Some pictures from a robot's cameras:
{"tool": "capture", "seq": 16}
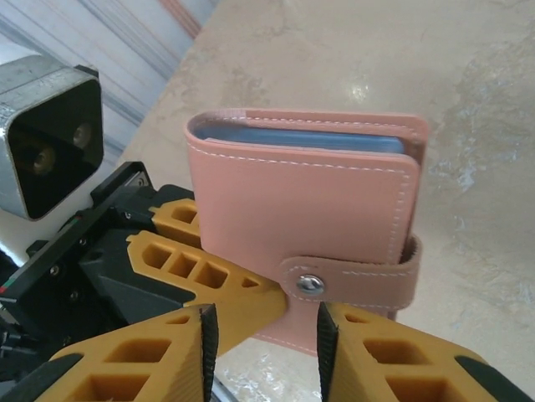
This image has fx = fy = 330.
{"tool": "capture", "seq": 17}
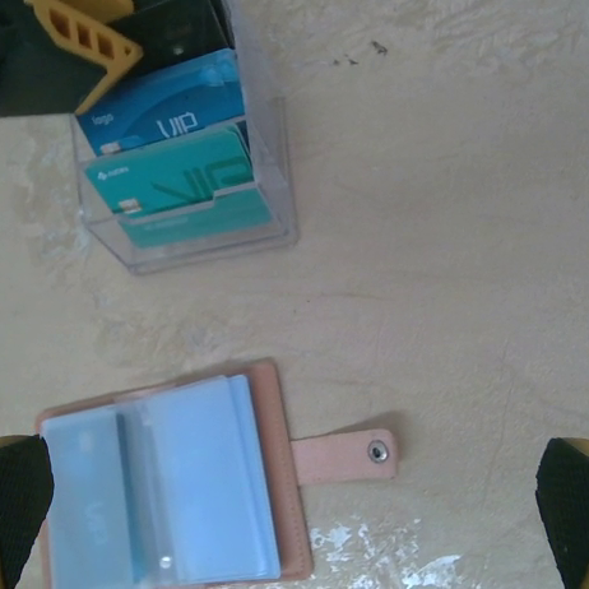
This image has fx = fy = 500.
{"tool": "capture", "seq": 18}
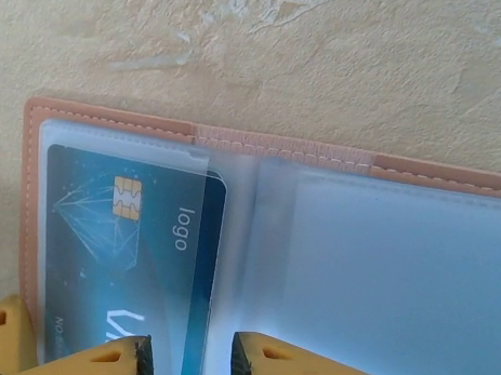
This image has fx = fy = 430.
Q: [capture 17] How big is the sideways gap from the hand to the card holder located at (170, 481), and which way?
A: 6.4 cm to the left
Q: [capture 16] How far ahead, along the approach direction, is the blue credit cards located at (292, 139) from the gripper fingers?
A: 3.4 cm
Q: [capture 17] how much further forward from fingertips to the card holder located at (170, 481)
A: 11.8 cm
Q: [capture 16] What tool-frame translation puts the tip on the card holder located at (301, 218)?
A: 1.0 cm to the right; 2.1 cm up; 2.0 cm forward
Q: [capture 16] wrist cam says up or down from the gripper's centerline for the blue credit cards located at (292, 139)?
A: up
